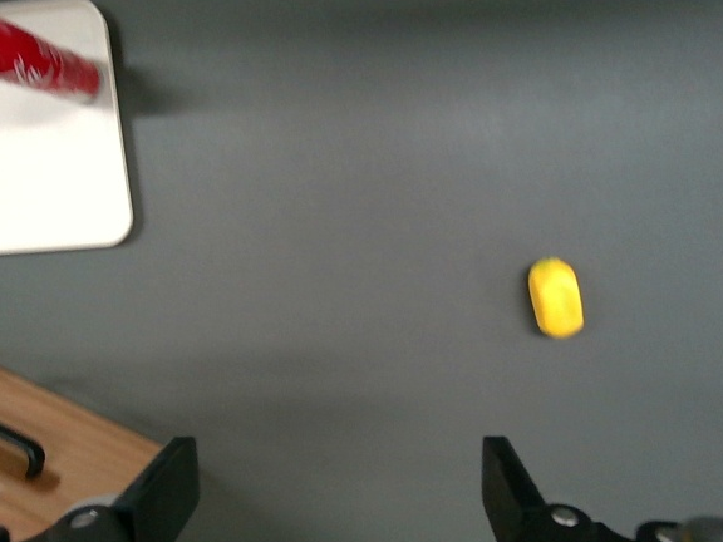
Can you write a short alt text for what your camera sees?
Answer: A robot gripper hovers over a grey surface with a small rounded object, a tray holding a can, and a wooden item with a handle.
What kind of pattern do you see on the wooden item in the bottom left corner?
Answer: Wood grain
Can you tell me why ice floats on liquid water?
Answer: Ice floats because water expands as it freezes, making ice less dense than liquid water.
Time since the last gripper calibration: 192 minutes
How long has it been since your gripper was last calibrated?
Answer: 192 minutes
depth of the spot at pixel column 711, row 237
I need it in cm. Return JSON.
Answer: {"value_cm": 50.3}
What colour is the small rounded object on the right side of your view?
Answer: Yellow
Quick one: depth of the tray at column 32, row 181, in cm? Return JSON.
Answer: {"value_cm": 56.1}
